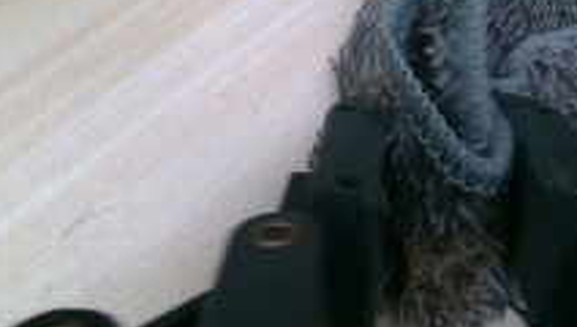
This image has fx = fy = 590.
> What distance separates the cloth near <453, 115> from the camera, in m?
Around 0.089 m.
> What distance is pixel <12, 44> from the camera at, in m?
It's about 0.173 m away.
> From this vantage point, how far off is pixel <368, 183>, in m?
Looks like 0.078 m.
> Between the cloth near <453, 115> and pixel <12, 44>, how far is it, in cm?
Around 13.3 cm, point to point.
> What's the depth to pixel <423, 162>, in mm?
90 mm from the camera.
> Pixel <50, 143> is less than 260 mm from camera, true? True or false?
true
